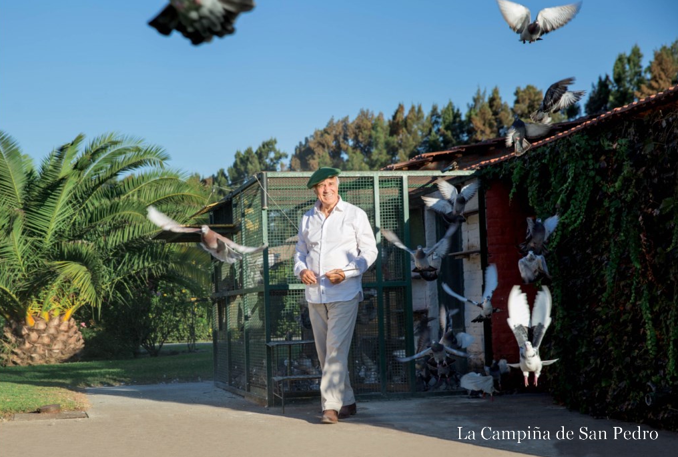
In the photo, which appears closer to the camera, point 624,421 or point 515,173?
point 624,421

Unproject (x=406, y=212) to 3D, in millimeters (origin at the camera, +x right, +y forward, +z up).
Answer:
(785, 9001, 186)

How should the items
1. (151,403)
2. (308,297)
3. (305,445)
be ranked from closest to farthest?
1. (305,445)
2. (308,297)
3. (151,403)

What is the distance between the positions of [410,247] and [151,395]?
149 inches

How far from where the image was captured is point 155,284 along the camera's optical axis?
18841 millimetres

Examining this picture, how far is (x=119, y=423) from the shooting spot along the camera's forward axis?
289 inches

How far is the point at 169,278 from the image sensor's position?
17982 millimetres

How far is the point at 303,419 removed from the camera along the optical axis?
7.43 metres

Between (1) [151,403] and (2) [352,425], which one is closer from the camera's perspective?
(2) [352,425]

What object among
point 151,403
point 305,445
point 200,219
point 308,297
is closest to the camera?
point 305,445

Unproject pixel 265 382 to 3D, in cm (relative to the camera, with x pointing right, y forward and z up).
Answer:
(-81, 856, -170)

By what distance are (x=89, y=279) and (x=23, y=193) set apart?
272cm

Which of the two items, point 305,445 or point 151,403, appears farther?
point 151,403

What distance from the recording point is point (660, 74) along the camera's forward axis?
88.8ft

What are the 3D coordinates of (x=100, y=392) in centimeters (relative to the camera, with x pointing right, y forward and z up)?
(-319, 1037, -219)

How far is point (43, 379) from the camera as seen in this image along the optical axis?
1250 cm

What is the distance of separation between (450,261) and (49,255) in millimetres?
9237

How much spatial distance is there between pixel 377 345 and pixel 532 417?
2.14 metres

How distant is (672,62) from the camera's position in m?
27.7

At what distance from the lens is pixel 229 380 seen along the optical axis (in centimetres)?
1021

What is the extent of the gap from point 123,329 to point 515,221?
1345cm

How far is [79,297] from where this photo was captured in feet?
54.6

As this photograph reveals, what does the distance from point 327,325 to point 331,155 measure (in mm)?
40307
